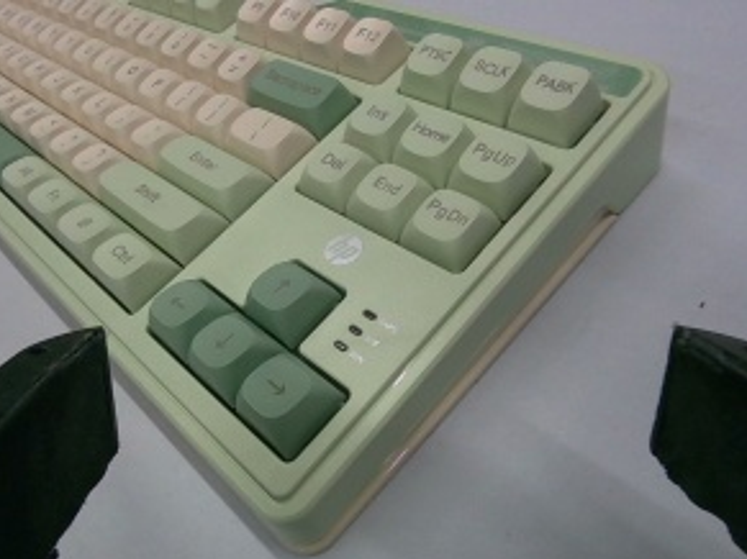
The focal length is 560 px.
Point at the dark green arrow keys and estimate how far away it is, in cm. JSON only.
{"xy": [252, 347], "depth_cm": 12.4}
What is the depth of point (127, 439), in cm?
15.1
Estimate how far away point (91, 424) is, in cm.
8.4
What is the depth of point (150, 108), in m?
0.203
